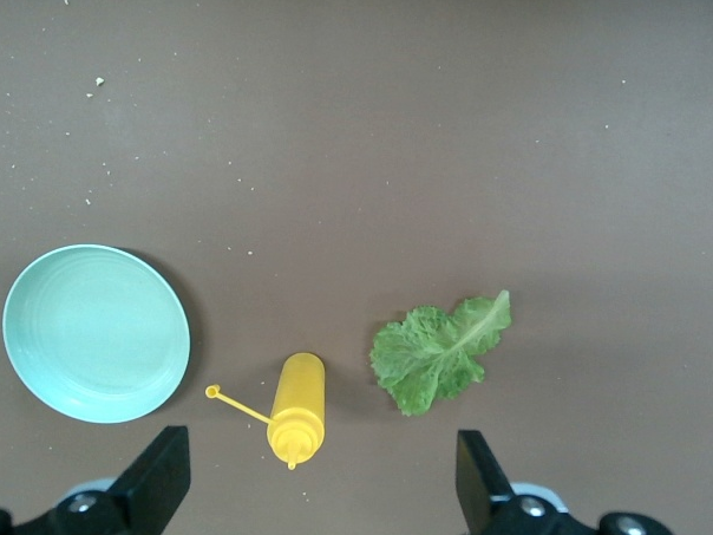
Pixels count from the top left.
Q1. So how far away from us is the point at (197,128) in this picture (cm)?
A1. 47.0 centimetres

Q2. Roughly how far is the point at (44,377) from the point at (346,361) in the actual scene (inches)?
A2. 13.3 inches

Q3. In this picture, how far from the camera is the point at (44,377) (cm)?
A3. 50.2 centimetres

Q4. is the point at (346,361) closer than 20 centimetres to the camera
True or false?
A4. false

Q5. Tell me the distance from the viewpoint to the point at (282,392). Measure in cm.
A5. 42.1 centimetres

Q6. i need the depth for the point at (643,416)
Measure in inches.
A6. 20.6 inches

